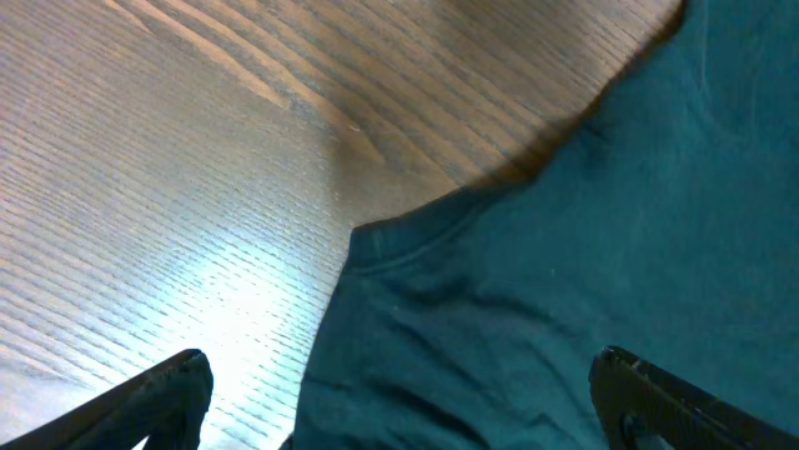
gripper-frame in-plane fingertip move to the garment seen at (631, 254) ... Right: 5.7 inches, down: 2.2 inches
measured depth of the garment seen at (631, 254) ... 10.0 inches
